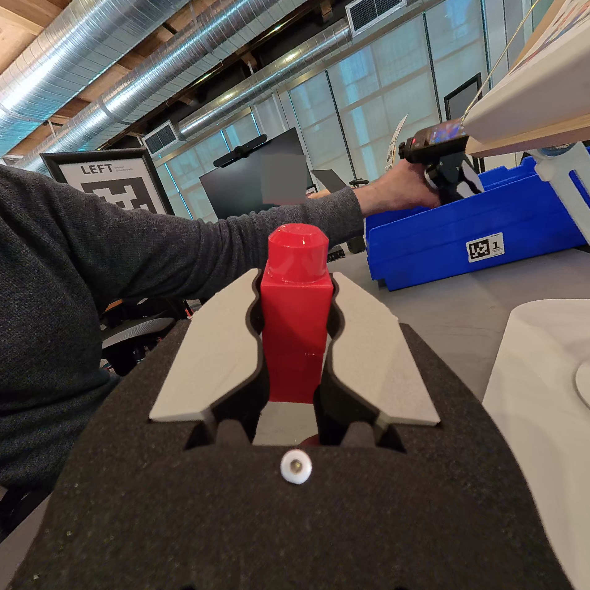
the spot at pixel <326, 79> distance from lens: 4.2 meters
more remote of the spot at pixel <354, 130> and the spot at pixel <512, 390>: the spot at pixel <354, 130>
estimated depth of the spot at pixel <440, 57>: 3.8 meters
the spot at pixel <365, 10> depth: 3.1 meters
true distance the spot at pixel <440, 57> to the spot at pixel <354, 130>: 1.5 meters
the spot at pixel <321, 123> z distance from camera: 4.5 meters
